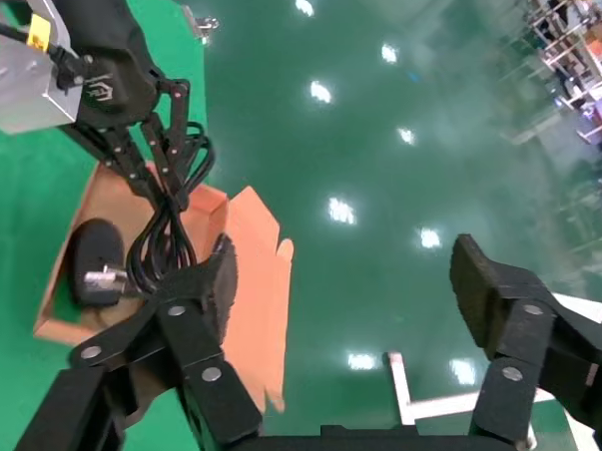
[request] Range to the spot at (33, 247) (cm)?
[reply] 51.3 cm.
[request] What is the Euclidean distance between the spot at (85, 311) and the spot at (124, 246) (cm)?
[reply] 10.2 cm.
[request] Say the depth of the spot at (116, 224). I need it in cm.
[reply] 59.5 cm.
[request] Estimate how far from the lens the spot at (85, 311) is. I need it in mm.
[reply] 524 mm.
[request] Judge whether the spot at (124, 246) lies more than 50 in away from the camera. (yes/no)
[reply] No.
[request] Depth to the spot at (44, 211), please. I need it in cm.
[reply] 53.9 cm.
